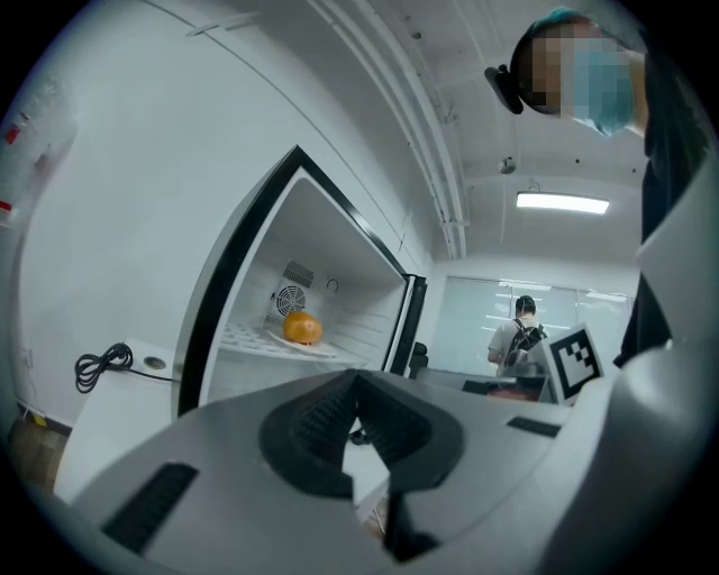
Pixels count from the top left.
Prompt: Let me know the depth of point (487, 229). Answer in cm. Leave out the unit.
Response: 267.8

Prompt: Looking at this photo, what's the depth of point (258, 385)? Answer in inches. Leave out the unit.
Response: 14.1

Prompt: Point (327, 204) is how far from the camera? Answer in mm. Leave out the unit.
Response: 240

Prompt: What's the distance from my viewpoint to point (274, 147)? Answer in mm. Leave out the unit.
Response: 695

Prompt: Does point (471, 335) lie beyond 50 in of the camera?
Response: yes

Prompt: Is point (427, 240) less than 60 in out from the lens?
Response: no

